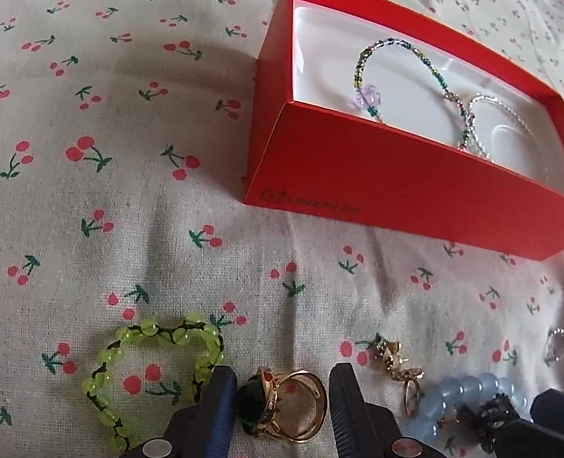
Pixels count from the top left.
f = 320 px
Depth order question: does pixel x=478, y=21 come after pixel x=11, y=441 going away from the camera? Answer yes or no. yes
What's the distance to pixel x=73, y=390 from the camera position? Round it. about 4 in
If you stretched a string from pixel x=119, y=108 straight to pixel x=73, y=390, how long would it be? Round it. about 4 in
